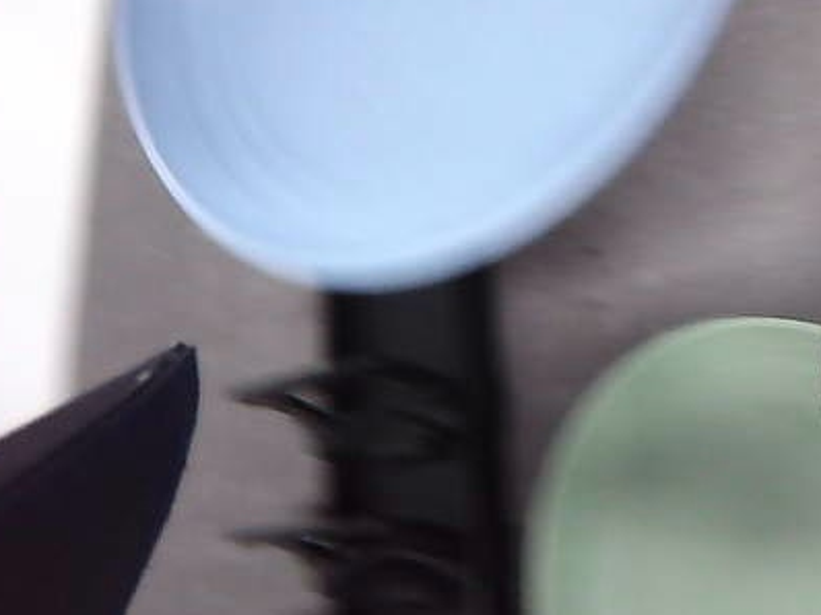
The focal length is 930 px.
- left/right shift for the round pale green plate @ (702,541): Right 7.2 cm.
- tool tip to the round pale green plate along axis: 17.3 cm.
